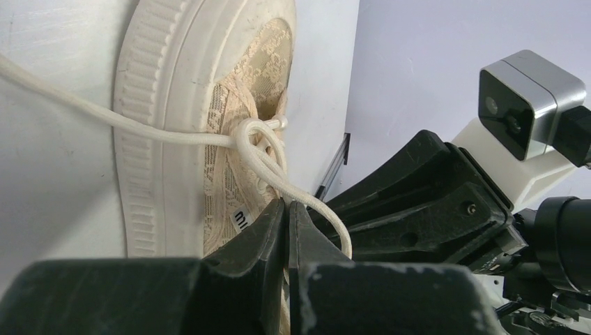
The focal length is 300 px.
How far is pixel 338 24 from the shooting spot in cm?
44.5

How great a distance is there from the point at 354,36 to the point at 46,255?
57.0 centimetres

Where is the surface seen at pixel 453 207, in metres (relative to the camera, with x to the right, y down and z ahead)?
(0.080, 0.019, 0.157)

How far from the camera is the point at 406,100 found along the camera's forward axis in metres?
0.660

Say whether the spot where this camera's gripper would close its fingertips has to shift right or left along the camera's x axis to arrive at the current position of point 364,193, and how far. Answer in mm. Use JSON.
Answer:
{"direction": "right", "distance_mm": 46}

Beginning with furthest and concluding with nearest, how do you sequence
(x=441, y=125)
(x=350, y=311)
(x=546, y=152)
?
(x=441, y=125)
(x=546, y=152)
(x=350, y=311)

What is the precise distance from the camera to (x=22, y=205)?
0.356ft

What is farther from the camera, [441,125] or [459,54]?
[441,125]

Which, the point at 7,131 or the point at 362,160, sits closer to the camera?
the point at 7,131

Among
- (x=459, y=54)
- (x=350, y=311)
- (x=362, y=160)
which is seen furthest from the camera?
(x=362, y=160)

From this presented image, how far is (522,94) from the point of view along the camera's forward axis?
0.446ft

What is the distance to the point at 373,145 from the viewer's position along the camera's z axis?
752 millimetres

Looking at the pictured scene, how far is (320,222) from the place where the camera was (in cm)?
17.9

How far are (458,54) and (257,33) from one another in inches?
22.26

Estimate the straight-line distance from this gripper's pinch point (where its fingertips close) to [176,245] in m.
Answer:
0.061

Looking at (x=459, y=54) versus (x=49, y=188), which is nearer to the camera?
(x=49, y=188)

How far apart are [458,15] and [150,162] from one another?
60.6cm

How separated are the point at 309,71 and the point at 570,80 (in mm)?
279

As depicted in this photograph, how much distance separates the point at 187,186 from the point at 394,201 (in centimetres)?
12.1

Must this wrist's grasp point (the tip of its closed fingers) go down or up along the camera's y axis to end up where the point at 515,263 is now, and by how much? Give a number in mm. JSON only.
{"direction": "down", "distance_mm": 48}

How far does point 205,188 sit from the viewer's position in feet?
0.457

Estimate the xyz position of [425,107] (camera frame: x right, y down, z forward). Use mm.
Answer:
(273, -137, 654)

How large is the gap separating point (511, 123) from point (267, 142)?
4.89 inches

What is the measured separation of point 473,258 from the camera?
16.7cm

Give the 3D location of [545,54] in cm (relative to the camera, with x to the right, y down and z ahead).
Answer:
(43.4, -20.5, 52.8)

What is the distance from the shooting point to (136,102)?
0.130 m

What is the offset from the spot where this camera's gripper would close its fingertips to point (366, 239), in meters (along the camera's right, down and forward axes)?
(0.043, 0.022, 0.024)
